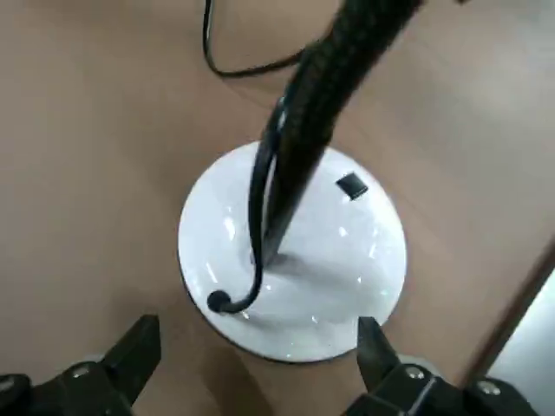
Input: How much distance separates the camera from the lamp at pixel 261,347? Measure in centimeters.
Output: 17.6 cm
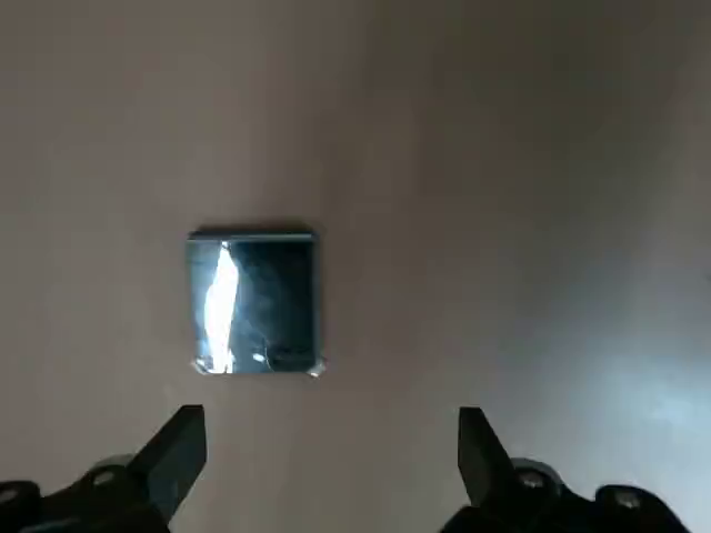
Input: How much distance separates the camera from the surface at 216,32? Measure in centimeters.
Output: 22.5 cm
